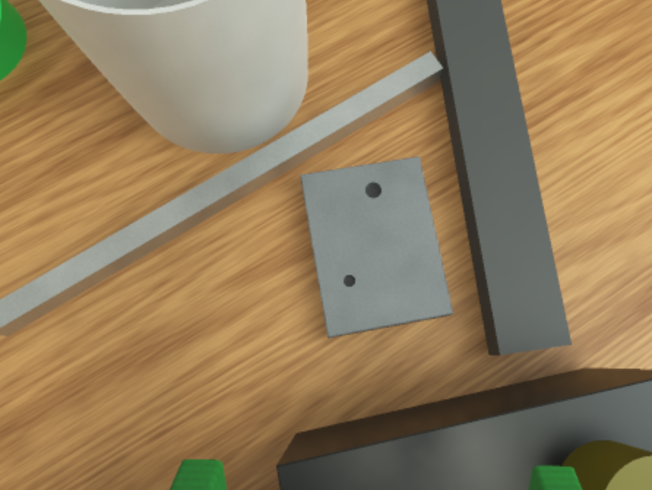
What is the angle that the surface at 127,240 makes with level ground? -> 1°
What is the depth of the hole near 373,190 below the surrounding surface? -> 0.3 inches
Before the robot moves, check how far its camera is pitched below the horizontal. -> 77°
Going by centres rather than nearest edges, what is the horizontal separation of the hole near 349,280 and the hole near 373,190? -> 1.6 inches
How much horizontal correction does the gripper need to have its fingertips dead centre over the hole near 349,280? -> 2.2 inches
